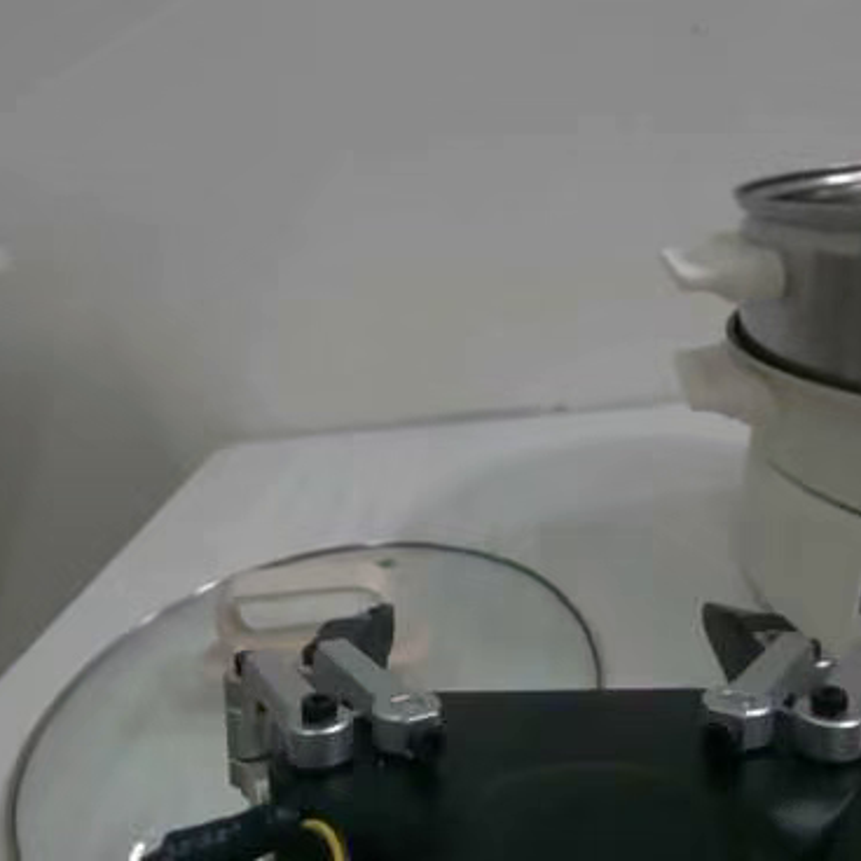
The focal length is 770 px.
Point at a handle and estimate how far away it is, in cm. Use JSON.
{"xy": [724, 267], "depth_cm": 34.4}
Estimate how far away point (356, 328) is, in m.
0.72
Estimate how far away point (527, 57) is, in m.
0.64
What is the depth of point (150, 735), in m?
0.37
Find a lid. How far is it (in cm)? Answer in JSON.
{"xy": [120, 775], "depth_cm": 35.1}
